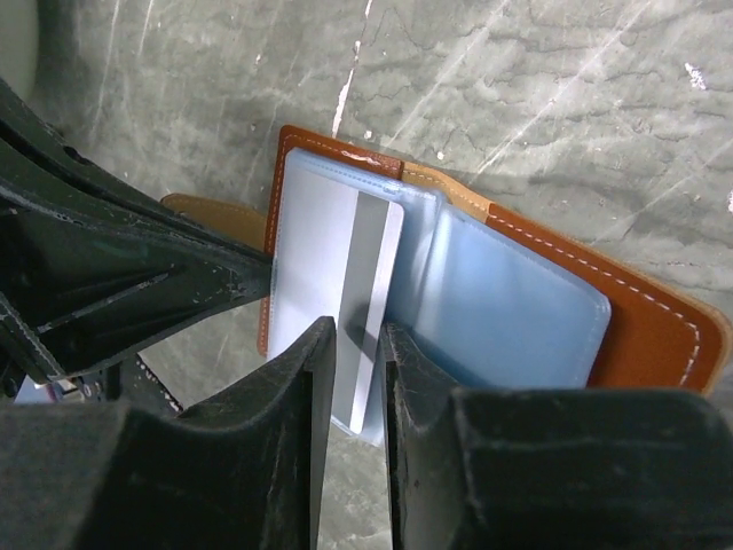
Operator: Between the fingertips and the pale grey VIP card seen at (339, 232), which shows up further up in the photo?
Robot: In the photo, the pale grey VIP card seen at (339, 232) appears further up.
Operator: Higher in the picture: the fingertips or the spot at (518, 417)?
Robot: In the picture, the fingertips appear higher than the spot at (518, 417).
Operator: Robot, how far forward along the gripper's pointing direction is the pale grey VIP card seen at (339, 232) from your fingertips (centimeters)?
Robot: Approx. 2.5 centimetres.
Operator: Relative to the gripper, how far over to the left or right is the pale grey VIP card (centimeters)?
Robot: Should be 0.9 centimetres to the left.
